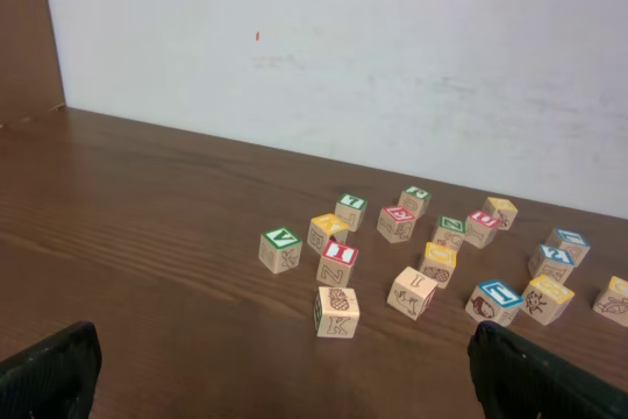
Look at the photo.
Is the gripper's horizontal pixel coordinate smaller or larger than the block at (337, 306)'s, when x is measured from the left edge of the camera image?
Answer: Smaller
Suppose the cube at (414, 286) gets flicked horizontally so it crosses the whole picture before leaving. Does it go left or right?
Answer: Left
If the camera image were mistakenly flipped horizontally, would the cube at (414, 286) appear to the left or right of the gripper?
Answer: Left
When the gripper slides sideways to push the block at (337, 306), which side of the gripper leads, right or left, from the camera's view?
Answer: Right
